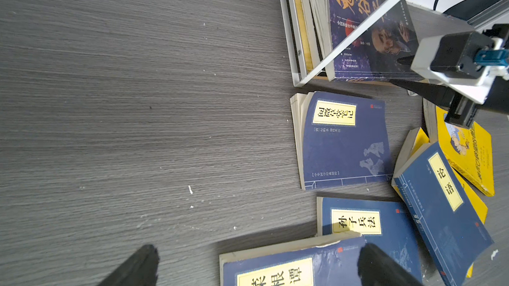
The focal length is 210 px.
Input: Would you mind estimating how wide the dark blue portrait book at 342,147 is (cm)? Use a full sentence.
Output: Edge to edge, the dark blue portrait book at 342,147 spans 12.8cm.
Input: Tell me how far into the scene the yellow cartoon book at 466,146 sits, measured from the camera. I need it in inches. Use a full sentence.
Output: Looking through the camera, the yellow cartoon book at 466,146 is about 17.6in away.
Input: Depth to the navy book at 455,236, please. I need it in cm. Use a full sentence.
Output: The distance between the lens and the navy book at 455,236 is 34.6cm.
